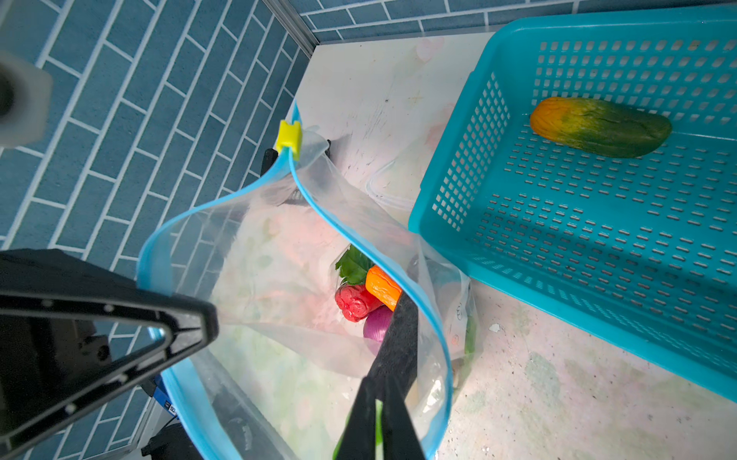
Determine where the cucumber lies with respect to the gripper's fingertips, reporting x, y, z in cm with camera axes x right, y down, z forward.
24.1, -16.5, 18.2
